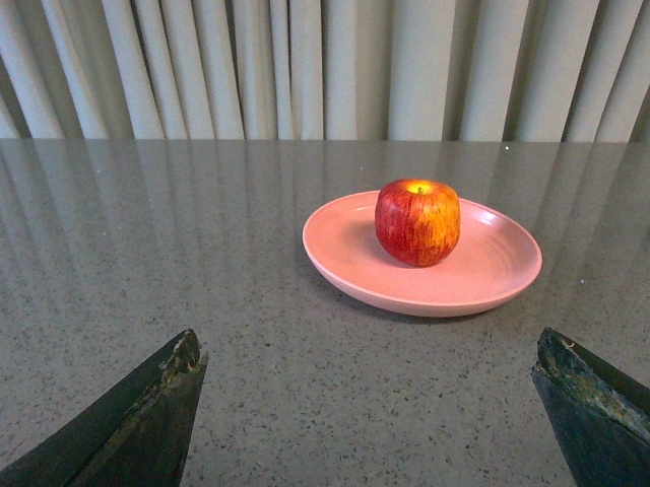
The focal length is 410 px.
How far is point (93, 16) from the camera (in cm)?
62.1
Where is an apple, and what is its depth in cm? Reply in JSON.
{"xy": [418, 220], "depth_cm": 30.4}
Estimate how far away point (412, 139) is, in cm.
72.4
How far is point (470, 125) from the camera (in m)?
0.719
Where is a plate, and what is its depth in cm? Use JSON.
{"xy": [488, 274], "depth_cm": 33.1}
